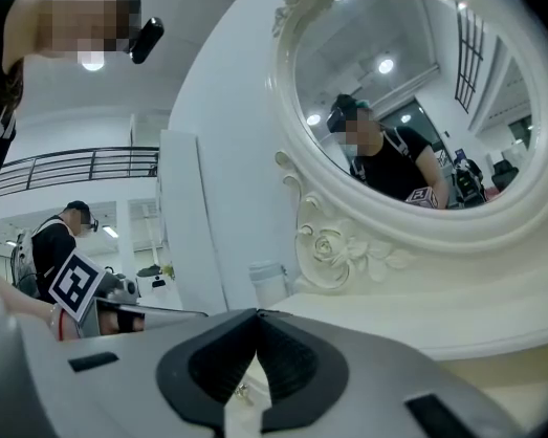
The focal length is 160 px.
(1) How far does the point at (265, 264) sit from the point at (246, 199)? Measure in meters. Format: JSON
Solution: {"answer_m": 0.296}
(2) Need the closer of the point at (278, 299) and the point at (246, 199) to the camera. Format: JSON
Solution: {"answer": "point at (278, 299)"}
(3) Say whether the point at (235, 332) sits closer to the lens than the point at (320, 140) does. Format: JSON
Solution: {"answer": true}
